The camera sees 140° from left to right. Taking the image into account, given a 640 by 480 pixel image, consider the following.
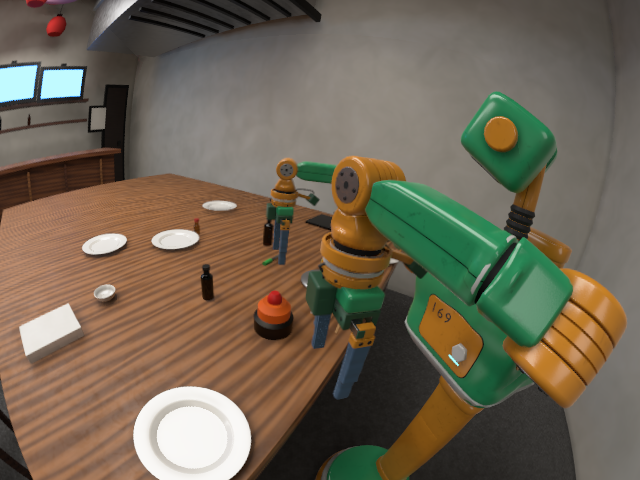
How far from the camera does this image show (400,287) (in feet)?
8.36

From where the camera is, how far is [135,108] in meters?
3.94

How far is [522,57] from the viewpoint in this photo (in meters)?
1.39

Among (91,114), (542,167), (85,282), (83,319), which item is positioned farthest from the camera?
(91,114)

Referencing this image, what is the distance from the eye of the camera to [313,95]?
7.834ft

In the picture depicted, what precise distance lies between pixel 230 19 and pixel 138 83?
10.342 ft

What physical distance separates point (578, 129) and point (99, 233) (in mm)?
3646

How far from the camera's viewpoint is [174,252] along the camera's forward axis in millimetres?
1120

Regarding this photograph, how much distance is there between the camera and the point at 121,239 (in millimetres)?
1099

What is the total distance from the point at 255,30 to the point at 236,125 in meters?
1.27

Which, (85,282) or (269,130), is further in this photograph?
(269,130)

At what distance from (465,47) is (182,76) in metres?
3.83

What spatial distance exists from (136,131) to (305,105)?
3.98 metres

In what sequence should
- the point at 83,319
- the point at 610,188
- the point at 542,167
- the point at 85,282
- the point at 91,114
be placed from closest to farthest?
1. the point at 542,167
2. the point at 83,319
3. the point at 85,282
4. the point at 610,188
5. the point at 91,114

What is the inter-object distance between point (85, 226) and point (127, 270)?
74.3cm

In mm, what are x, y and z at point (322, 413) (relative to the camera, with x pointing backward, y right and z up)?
(-1226, 14, -954)

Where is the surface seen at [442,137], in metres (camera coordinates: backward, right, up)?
(-1.982, 1.060, 0.887)

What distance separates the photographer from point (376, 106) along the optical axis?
2158mm

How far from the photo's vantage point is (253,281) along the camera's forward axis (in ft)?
3.34

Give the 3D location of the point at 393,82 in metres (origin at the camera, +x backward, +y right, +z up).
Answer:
(-2.017, 0.665, 1.426)

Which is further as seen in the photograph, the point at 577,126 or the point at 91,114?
the point at 91,114

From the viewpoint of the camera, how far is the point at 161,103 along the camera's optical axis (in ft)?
11.49

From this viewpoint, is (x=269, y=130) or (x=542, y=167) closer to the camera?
(x=542, y=167)
